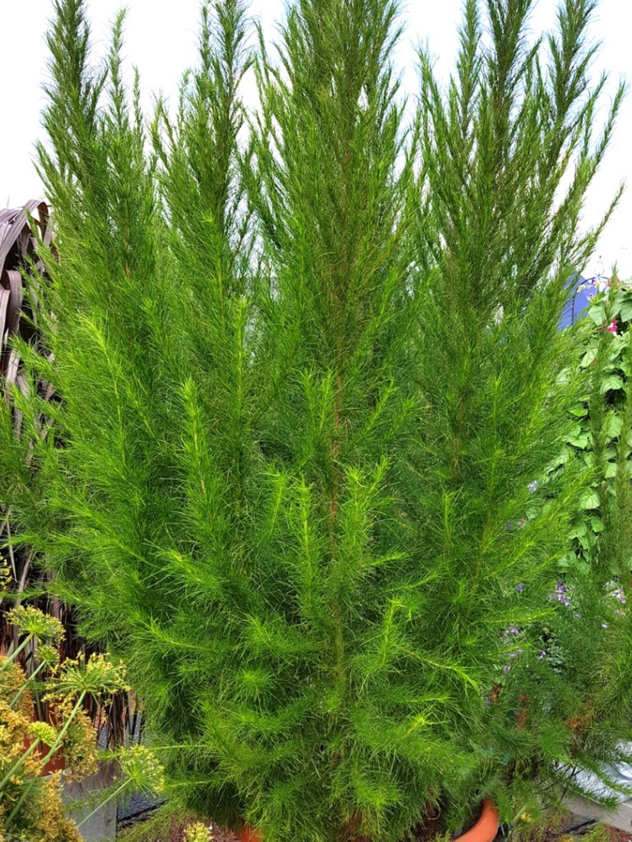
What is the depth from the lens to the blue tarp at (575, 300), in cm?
156.5
